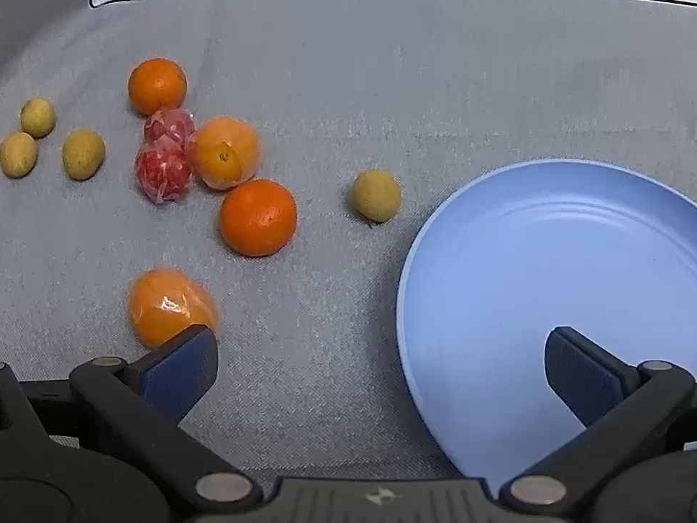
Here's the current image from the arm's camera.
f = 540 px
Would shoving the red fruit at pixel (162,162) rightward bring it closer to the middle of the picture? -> Yes
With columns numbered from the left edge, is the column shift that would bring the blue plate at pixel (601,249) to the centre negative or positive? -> Negative
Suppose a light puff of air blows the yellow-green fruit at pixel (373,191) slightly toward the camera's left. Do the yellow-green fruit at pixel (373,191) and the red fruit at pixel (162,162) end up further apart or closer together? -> Closer together
